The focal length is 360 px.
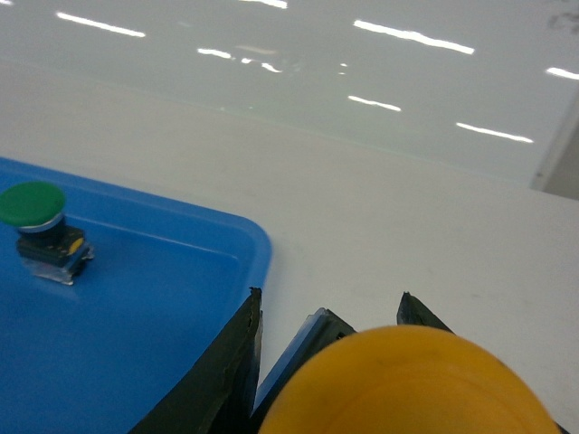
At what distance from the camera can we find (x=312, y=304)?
0.312 meters

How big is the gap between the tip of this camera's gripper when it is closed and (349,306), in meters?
0.225

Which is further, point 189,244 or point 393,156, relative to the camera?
point 393,156

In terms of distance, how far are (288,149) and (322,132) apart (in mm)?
71

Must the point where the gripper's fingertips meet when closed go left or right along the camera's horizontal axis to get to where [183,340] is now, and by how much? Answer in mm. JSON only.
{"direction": "left", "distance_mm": 94}

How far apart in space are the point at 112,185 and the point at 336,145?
0.284m

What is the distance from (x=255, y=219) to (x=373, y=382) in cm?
31.3

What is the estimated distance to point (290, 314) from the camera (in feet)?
0.988

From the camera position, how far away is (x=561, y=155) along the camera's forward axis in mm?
506

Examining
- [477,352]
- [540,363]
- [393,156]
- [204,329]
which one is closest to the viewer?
[477,352]

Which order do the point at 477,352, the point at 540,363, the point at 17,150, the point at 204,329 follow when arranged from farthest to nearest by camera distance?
the point at 17,150
the point at 540,363
the point at 204,329
the point at 477,352

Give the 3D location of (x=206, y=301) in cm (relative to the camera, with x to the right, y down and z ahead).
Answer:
(-7.4, 6.1, 29.3)

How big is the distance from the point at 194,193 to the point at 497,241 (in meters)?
0.342

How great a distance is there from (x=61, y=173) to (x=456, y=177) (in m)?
0.457

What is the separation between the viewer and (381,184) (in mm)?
446

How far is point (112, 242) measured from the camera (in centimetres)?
31.3

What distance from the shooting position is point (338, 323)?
0.111 metres

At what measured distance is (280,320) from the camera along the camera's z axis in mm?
296

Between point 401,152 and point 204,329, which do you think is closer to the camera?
point 204,329

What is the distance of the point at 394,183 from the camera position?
45.1 centimetres

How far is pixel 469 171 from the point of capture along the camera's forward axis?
51.3cm

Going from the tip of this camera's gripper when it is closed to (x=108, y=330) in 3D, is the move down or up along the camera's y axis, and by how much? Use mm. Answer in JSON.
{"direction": "down", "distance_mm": 53}

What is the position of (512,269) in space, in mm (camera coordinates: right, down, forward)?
(231, 48, 391)

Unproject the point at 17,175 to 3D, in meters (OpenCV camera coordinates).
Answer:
(-0.242, -0.043, 0.311)

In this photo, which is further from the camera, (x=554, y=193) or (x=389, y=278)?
(x=554, y=193)

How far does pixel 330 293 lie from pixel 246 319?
24.4 cm

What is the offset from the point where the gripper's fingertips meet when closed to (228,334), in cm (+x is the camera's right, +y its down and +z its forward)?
(-2.4, 0.1, -2.1)
